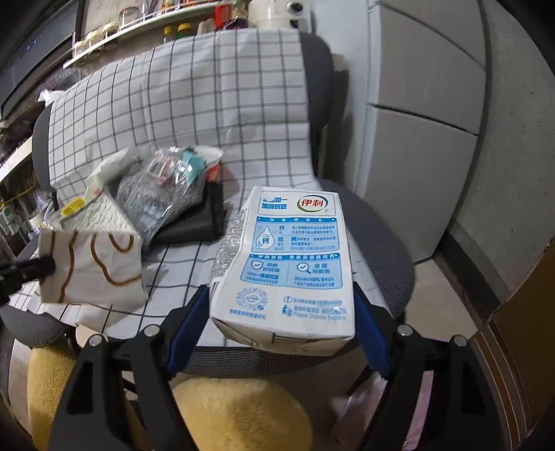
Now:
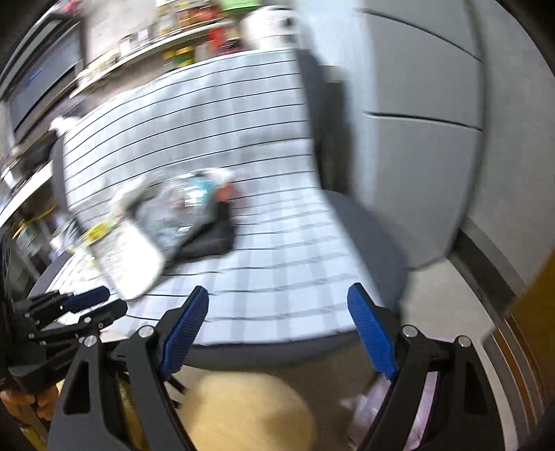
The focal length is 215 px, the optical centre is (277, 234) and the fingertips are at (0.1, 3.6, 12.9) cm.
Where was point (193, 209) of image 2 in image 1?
[179, 187]
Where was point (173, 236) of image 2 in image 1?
[155, 216]
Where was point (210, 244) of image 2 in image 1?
[195, 229]
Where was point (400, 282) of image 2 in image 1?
[406, 283]
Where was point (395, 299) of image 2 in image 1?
[400, 299]
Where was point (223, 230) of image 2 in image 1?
[210, 214]
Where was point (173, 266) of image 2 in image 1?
[152, 252]
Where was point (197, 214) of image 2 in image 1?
[183, 193]
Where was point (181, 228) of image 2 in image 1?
[165, 208]
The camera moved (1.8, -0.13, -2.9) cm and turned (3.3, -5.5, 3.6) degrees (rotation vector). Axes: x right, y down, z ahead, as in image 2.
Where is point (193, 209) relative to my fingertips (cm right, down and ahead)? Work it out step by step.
Match in image 1: (179, 187)
Lens distortion: small
Corrected for the turn = (179, 187) rotated by (-3.3, 5.5, -3.6) degrees = (202, 207)
Disparity in x = 202 - 193 = 9 px, too small to triangulate
Depth by eye: about 29.5 cm
Right of the camera: about -12.2 cm
Down from the camera: about -3.6 cm
From the fingertips = (right, down, depth) - fingertips = (-12.2, -3.6, 29.5) - (0.1, 3.6, 12.9) = (-12.3, -7.2, 16.6) cm
Would the fingertips close on that exact spot? no
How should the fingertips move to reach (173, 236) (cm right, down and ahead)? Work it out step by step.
Match in image 1: (155, 216)
Lens distortion: too large to triangulate
Depth by eye: about 28.4 cm
Right of the camera: about -15.0 cm
Down from the camera: about 0.3 cm
From the fingertips = (right, down, depth) - fingertips = (-15.0, 0.3, 28.4) - (0.1, 3.6, 12.9) = (-15.1, -3.3, 15.5) cm
Would the fingertips close on that exact spot? no
